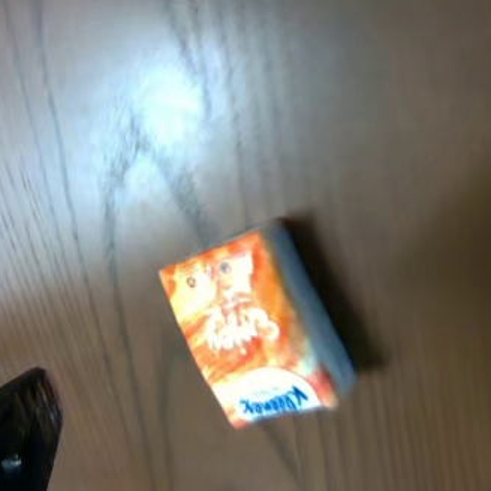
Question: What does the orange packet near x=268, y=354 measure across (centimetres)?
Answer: ~5.6 centimeters.

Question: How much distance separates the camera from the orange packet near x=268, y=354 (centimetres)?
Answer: ~18.2 centimeters.

